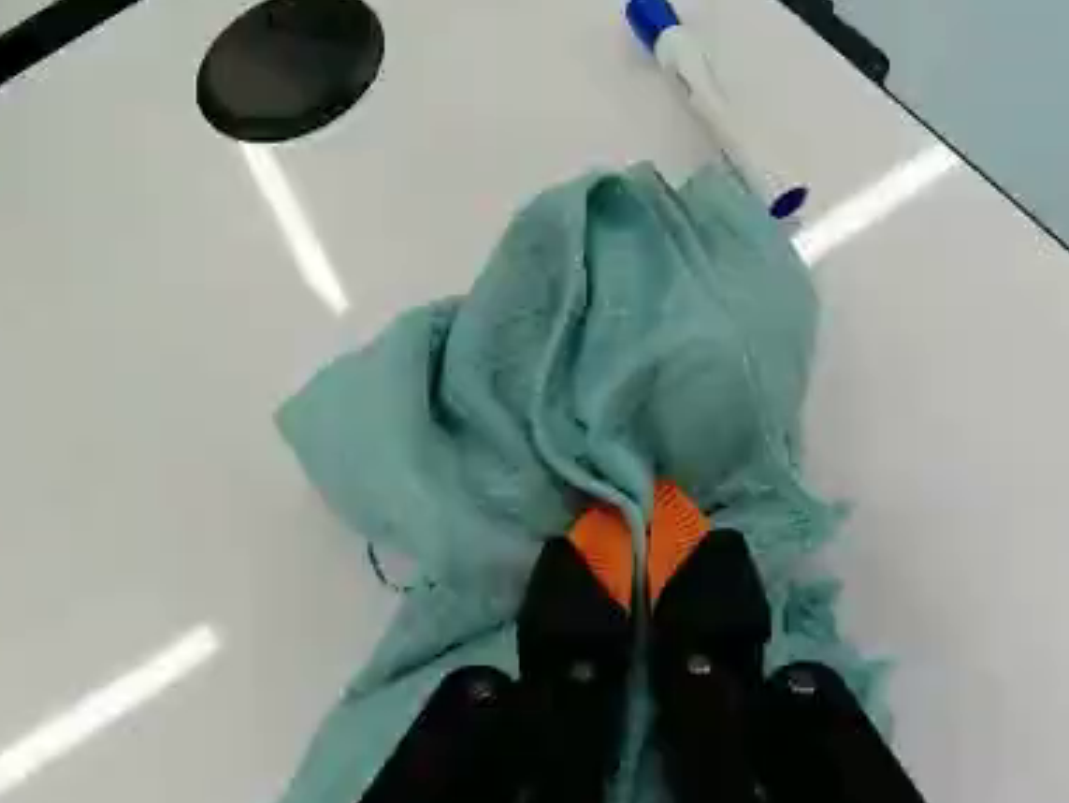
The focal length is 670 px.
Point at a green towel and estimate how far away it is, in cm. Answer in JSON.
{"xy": [629, 343], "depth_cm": 14.8}
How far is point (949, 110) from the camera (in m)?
1.19
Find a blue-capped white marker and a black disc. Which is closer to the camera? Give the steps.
Blue-capped white marker: at (655, 23), depth ~ 27.4 cm
Black disc: at (293, 63), depth ~ 30.5 cm
Compare the depths: 27.4 < 30.5
Closer: blue-capped white marker
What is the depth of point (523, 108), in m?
0.28
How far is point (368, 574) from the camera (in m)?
0.22
